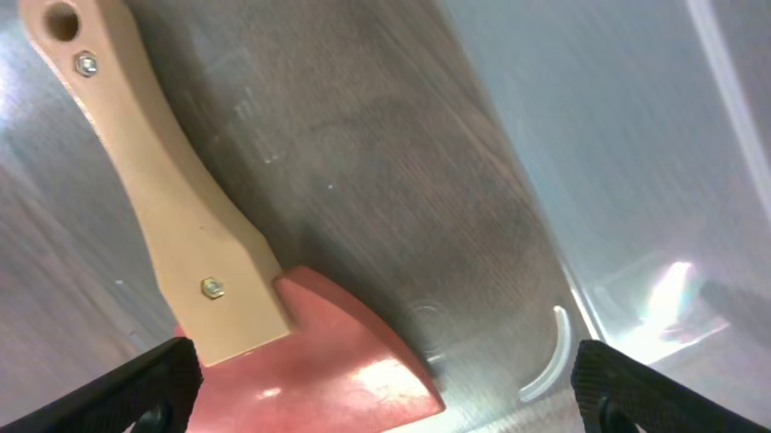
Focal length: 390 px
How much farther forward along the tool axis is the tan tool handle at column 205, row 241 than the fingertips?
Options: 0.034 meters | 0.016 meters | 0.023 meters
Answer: 0.034 meters
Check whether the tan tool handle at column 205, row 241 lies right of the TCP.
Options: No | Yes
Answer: No
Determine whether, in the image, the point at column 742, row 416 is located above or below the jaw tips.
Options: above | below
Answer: below
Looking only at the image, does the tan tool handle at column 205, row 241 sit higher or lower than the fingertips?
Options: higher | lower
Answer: higher
